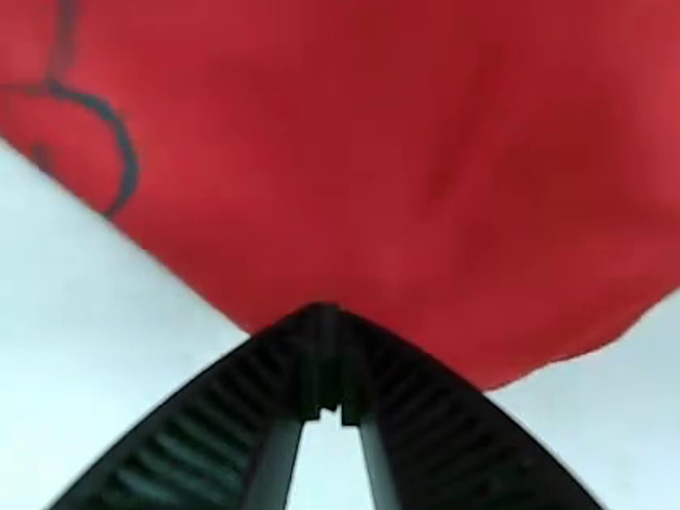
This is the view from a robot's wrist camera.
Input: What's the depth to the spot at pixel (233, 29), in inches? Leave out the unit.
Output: 5.0
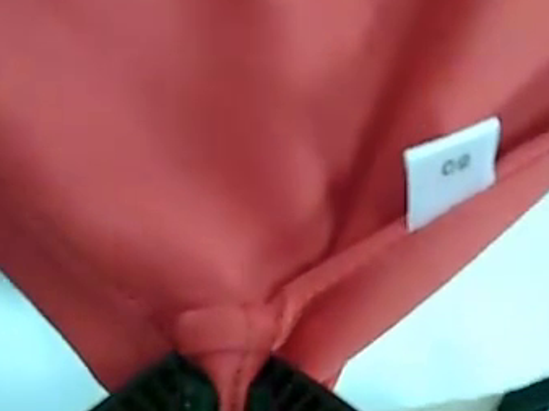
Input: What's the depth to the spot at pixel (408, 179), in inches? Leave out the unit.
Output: 5.8
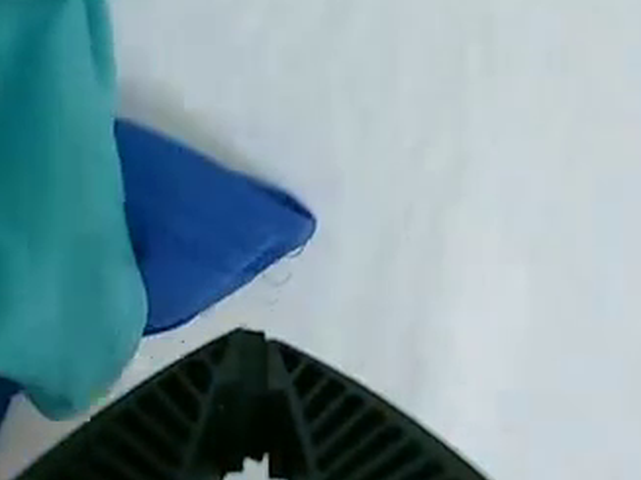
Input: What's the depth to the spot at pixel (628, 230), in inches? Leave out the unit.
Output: 7.7
